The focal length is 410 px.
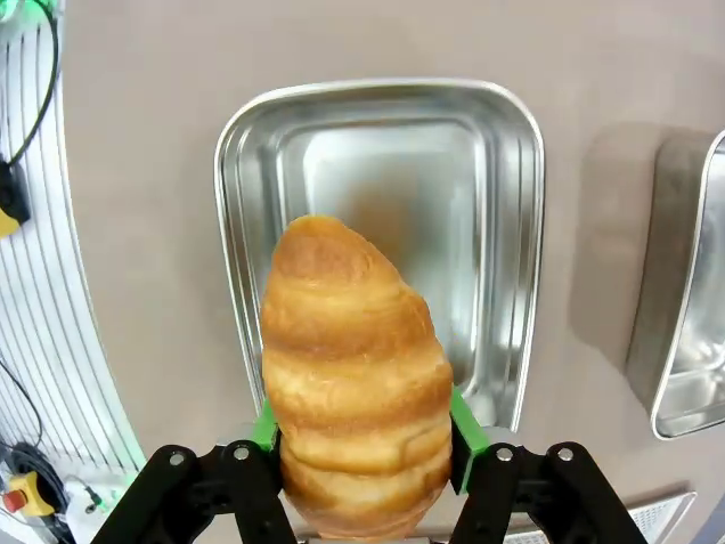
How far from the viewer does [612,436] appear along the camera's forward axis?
0.833 ft

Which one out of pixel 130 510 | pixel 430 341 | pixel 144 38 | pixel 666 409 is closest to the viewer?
pixel 130 510

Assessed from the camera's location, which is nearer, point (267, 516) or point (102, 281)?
point (267, 516)

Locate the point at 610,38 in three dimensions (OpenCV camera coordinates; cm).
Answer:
(13.5, -12.8, 17.0)

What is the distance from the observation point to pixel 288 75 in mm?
190

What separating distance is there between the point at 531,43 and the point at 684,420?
24.6 cm

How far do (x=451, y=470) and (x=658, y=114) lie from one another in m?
0.218

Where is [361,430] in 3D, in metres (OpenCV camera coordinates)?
(0.000, 0.039, 0.096)

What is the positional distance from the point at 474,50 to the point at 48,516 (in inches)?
34.34

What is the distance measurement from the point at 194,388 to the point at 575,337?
0.249m

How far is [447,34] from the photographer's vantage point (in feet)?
0.587

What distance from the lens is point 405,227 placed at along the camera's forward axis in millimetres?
209

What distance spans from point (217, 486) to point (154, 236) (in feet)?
0.570

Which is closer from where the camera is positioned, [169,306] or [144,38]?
[144,38]

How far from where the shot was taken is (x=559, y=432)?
0.831 feet

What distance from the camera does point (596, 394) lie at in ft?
0.792

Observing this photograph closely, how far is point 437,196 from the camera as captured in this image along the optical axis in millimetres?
201

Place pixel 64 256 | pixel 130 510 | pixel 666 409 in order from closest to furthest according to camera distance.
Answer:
pixel 130 510 < pixel 666 409 < pixel 64 256

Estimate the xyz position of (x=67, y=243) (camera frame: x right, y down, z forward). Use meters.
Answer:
(-0.325, -0.033, 0.373)

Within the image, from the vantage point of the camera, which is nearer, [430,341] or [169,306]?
[430,341]

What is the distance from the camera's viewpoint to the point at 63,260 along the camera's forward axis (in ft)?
1.248

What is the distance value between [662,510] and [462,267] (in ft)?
1.178

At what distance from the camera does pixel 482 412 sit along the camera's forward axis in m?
0.210
